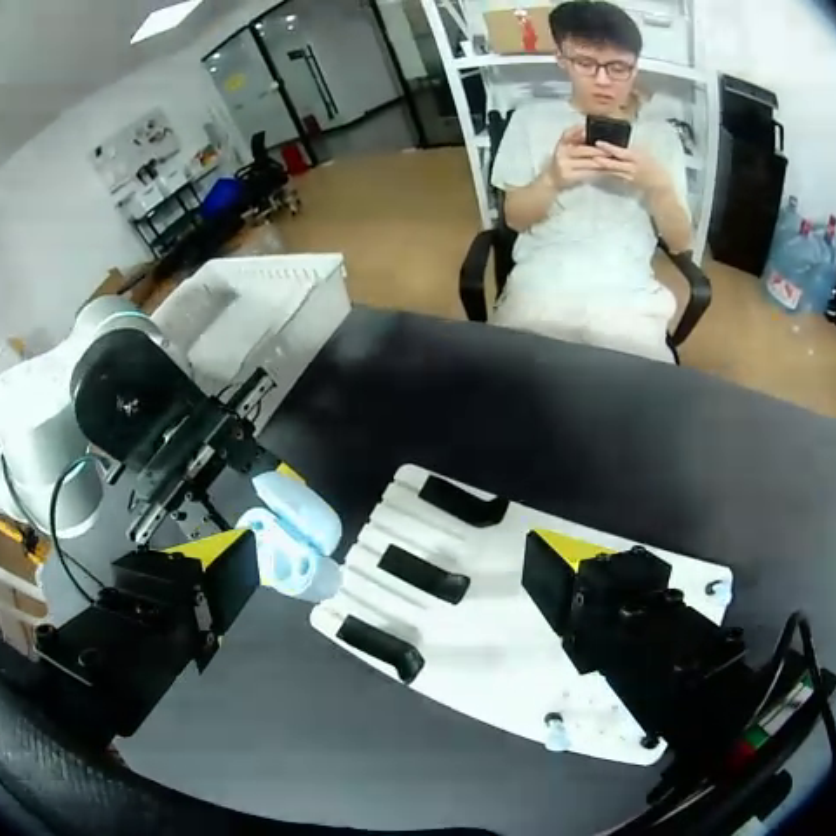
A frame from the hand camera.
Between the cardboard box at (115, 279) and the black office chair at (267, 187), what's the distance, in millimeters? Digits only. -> 1561
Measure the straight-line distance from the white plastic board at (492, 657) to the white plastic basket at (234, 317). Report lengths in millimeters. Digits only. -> 585
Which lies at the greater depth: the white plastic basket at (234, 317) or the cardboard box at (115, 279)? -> cardboard box
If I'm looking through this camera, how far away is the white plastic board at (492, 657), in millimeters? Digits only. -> 203
